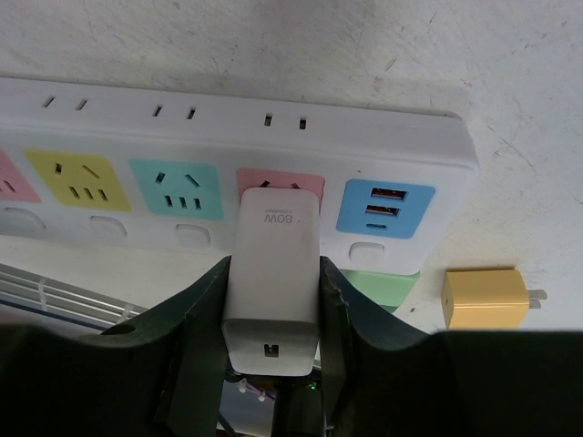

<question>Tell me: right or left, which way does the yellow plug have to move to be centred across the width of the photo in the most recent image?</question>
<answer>left</answer>
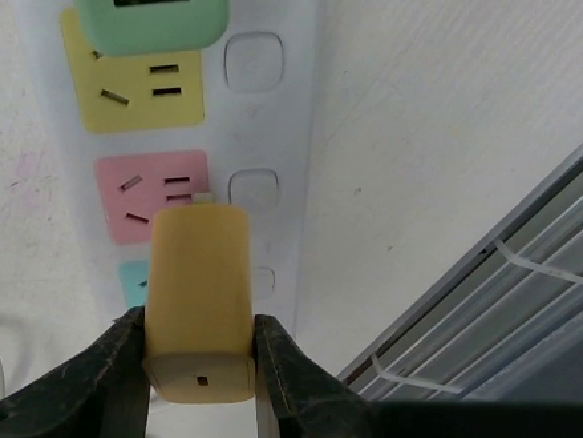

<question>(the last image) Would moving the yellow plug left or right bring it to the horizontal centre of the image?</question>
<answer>right</answer>
